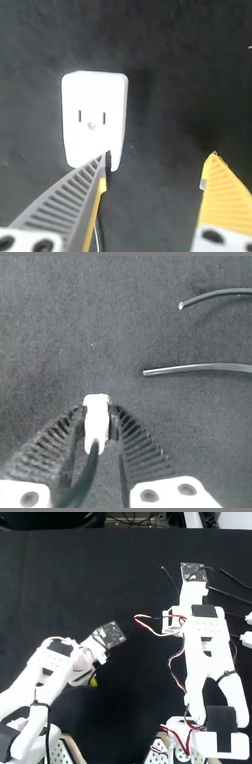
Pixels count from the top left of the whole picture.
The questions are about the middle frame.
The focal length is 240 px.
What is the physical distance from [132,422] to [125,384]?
0.219 feet

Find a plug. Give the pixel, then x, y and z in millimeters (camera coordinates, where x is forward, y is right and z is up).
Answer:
(96, 426), at (115, -14, -21)

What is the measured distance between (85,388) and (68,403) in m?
0.02

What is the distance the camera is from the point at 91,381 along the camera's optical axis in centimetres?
17.7

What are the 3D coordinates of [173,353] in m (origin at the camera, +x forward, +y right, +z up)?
(0.174, 0.034, 0.021)

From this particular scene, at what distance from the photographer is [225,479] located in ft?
0.62

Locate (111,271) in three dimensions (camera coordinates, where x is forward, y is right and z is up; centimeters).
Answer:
(16.5, -1.0, 7.7)

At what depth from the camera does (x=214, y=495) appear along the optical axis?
190mm

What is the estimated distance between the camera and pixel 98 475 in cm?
18.8

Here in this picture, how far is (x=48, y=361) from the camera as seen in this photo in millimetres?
174

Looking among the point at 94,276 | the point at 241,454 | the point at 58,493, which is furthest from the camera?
the point at 241,454

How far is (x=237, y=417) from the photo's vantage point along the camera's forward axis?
0.18 metres

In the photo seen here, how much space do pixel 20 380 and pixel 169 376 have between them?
0.365 ft

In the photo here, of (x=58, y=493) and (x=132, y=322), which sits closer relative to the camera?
(x=58, y=493)

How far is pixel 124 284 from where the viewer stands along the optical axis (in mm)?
167

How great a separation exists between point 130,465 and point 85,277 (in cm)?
13.4

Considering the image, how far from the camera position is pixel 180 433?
0.601 ft

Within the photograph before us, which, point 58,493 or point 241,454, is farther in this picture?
point 241,454
